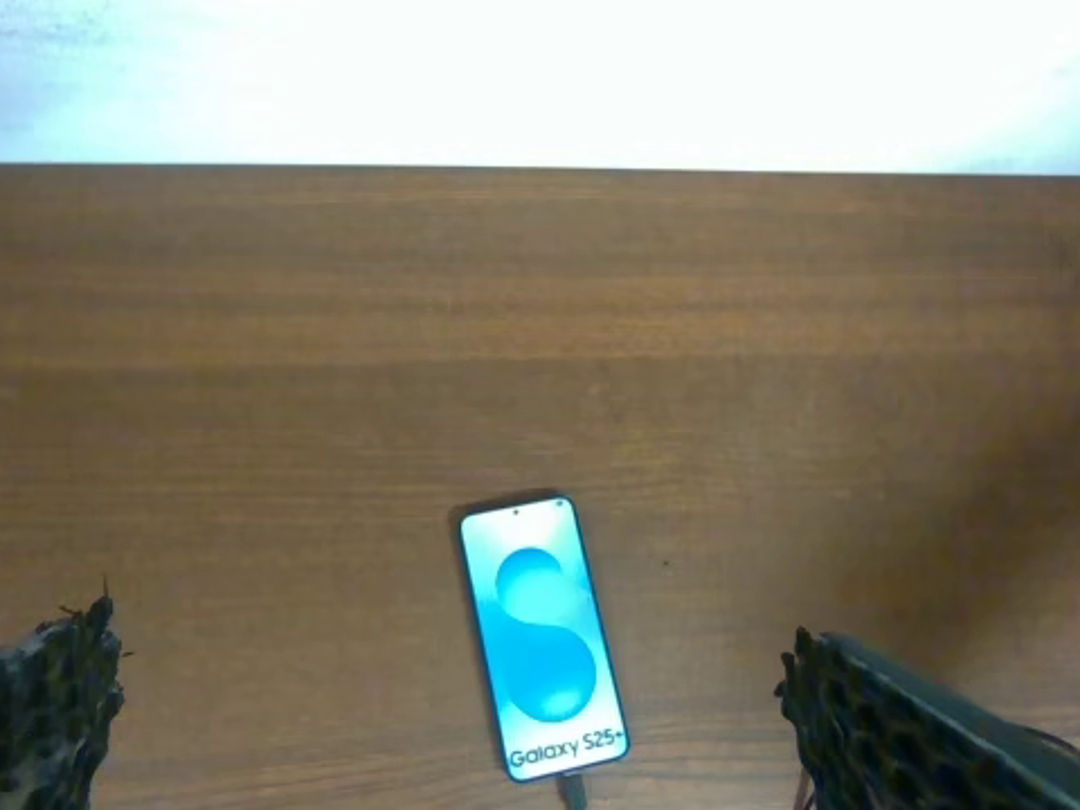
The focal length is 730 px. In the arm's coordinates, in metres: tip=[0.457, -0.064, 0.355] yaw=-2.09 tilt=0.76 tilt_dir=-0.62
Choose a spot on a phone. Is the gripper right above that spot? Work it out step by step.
Phone: at (523, 547)
Going straight down, the gripper lands at: (404, 638)
Gap right in the picture ≈ 0.072 m
Gap up in the picture ≈ 0.055 m
Picture right, in the arm's axes = (cos(yaw), sin(yaw)) = (cos(-2.09), sin(-2.09)) = (-0.496, -0.868)
Picture up, in the arm's axes = (-sin(yaw), cos(yaw)) = (0.868, -0.496)
Move = gap right × picture right + gap up × picture up = 0.072 × (-0.496, -0.868) + 0.055 × (0.868, -0.496) = (0.012, -0.090) m
Goal = tip + move = (0.457, -0.064) + (0.012, -0.090) = (0.469, -0.154) m
Length of the move = √(0.012² + (-0.090)²) = 0.091 m
Lined up (within 0.02 m)? 0.091 ≥ 0.02, so no
